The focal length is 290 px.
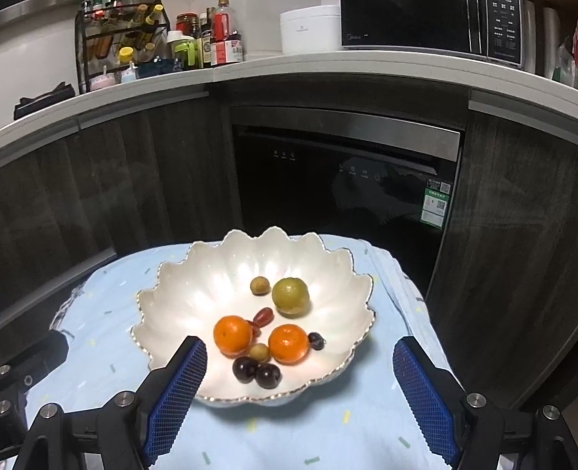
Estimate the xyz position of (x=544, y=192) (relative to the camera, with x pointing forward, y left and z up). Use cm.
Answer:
(30.6, -37.6, 7.3)

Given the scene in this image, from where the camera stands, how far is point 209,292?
40.8 cm

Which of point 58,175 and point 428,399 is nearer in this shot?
point 428,399

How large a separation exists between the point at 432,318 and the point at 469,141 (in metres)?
0.366

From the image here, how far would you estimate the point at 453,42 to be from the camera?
0.442m

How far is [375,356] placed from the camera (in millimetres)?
307

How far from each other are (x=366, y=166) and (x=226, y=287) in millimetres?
335

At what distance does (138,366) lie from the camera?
306mm

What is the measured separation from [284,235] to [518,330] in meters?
0.469

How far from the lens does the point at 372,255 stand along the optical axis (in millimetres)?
463

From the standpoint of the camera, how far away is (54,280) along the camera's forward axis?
0.548 meters

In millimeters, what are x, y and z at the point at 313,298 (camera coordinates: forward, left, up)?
(389, -33, -86)

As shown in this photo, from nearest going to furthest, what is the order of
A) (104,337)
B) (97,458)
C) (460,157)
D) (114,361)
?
(97,458), (114,361), (104,337), (460,157)

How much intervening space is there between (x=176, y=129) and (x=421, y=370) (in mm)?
769

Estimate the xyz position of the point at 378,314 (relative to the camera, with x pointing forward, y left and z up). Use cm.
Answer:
(36.4, -11.9, -10.4)

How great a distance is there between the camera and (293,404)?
265 millimetres

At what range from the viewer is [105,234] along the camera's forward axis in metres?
0.634

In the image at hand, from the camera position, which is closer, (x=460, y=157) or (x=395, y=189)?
(x=460, y=157)

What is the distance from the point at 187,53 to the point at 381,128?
0.713 meters

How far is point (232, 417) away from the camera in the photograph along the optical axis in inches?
9.97

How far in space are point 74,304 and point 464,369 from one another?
799mm

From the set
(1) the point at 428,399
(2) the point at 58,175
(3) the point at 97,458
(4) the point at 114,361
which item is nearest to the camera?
(1) the point at 428,399

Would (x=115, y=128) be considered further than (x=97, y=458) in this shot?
Yes
